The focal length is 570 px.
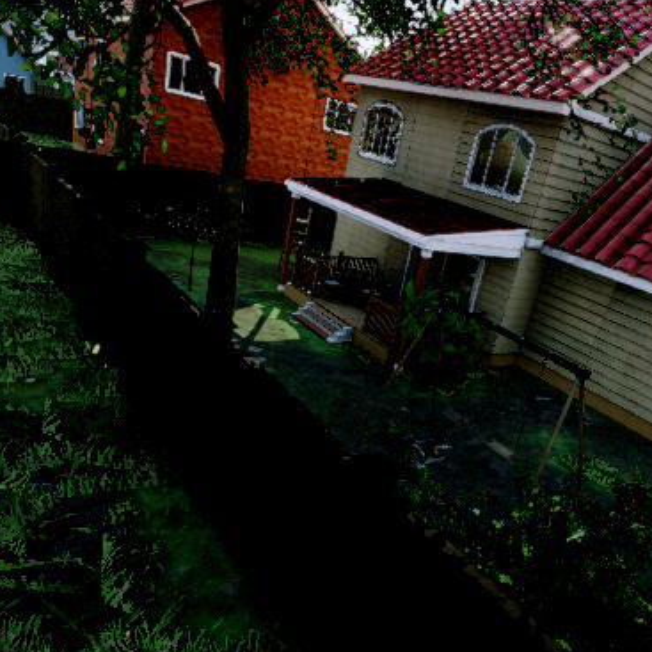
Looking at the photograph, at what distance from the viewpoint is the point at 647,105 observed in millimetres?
13593

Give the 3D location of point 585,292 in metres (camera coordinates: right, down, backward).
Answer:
(6.26, -0.82, -12.96)

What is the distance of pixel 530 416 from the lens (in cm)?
1167

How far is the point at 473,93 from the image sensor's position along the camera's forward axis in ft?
45.6

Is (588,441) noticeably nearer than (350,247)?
Yes

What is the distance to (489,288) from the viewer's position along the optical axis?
46.3 feet

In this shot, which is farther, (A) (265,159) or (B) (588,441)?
(A) (265,159)

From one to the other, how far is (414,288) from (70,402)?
675cm

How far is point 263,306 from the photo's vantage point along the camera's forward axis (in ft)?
50.9

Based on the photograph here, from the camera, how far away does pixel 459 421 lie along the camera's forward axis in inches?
364

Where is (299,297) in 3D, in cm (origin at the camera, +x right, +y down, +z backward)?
(-62, -76, -1621)

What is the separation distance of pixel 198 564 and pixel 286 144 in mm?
23089

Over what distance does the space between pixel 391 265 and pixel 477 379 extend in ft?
17.9

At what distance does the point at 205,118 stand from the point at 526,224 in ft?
52.7

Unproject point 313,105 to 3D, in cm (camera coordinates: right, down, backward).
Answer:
(-31, -982, -2675)

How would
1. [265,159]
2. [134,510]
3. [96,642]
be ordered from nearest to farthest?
[96,642] < [134,510] < [265,159]

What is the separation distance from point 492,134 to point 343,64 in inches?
258

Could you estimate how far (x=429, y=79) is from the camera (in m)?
15.2

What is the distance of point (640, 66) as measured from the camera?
12.9 metres

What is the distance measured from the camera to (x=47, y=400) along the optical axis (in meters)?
9.18

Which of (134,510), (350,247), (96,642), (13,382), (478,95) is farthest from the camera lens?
(350,247)

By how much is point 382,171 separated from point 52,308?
32.4 ft

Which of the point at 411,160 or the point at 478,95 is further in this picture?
the point at 411,160
